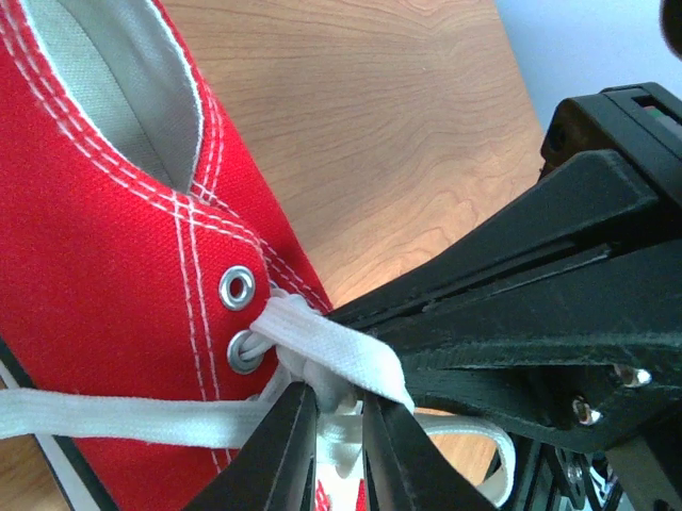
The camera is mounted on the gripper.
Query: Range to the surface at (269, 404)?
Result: roughly 9.1 centimetres
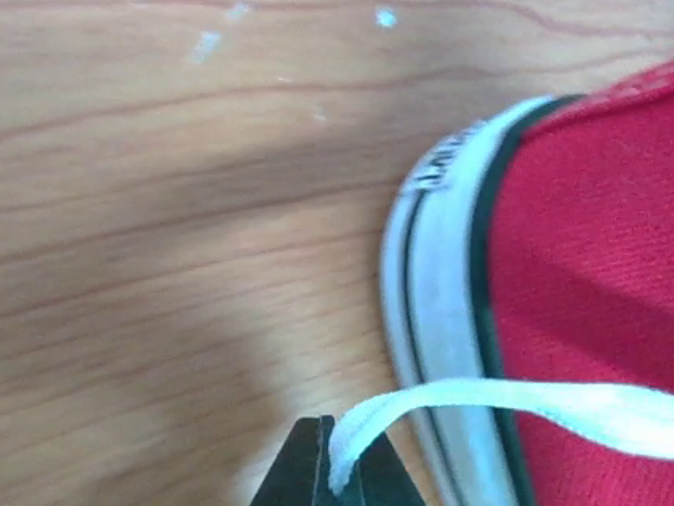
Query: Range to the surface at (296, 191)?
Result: roughly 11.0 centimetres
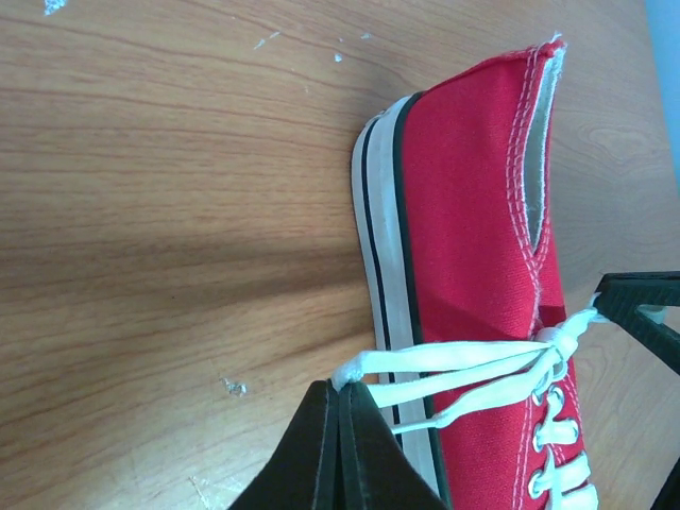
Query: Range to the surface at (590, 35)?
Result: roughly 39.5 centimetres
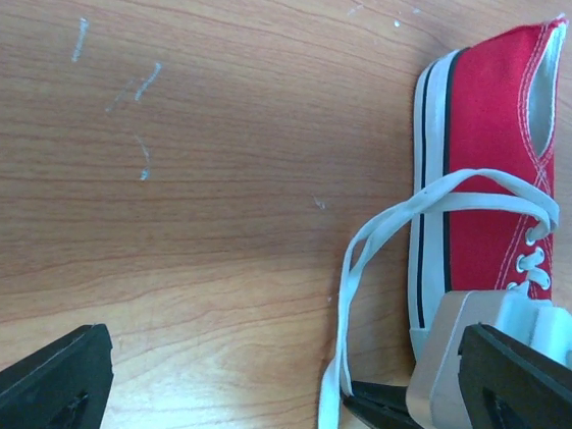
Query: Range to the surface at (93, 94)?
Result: roughly 15.9 centimetres
